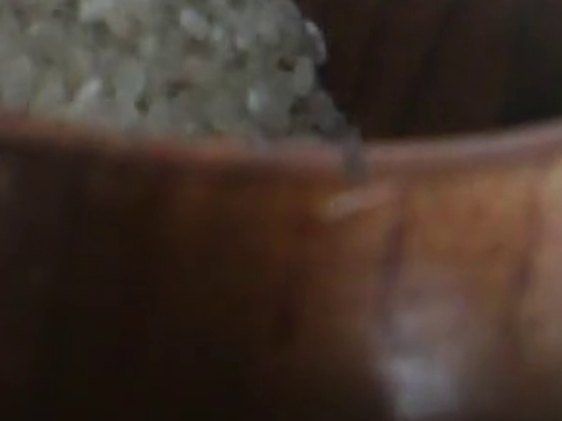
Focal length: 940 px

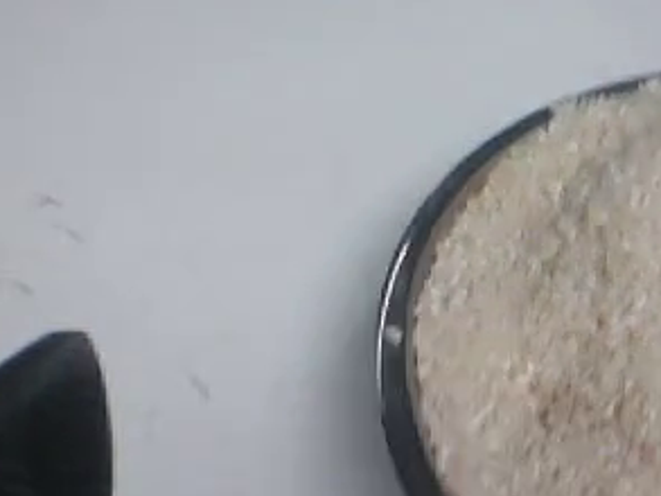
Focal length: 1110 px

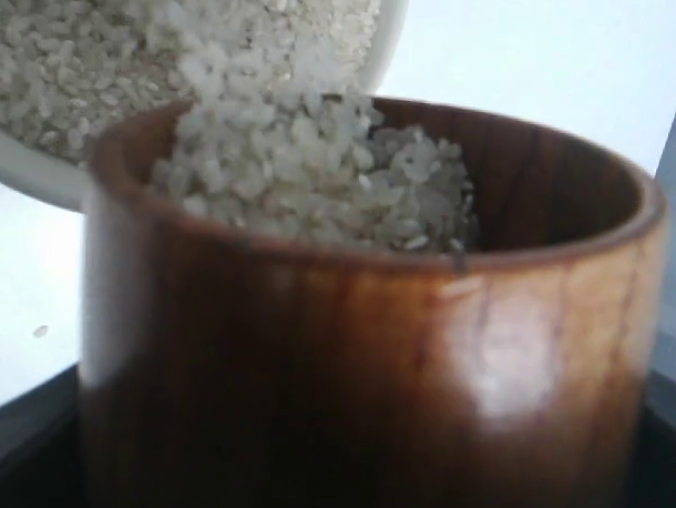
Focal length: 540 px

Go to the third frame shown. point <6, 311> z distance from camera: 192 millimeters
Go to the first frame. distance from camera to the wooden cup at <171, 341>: 55 millimeters
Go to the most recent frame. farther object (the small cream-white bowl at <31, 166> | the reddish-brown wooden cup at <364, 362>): the small cream-white bowl
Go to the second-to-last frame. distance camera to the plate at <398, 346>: 269 millimeters
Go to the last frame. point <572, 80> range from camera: 283 millimeters
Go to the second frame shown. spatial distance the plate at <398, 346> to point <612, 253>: 65 millimeters
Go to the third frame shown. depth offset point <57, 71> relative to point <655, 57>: -180 millimeters
